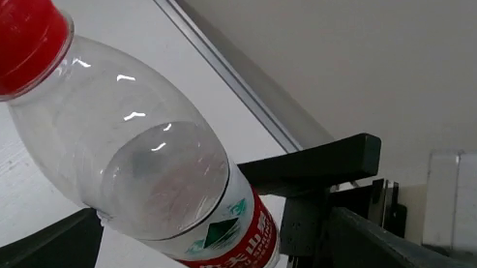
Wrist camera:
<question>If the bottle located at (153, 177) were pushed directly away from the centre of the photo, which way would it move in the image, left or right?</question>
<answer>left</answer>
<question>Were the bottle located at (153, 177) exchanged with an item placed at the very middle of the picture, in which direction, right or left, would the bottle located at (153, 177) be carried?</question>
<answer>right</answer>
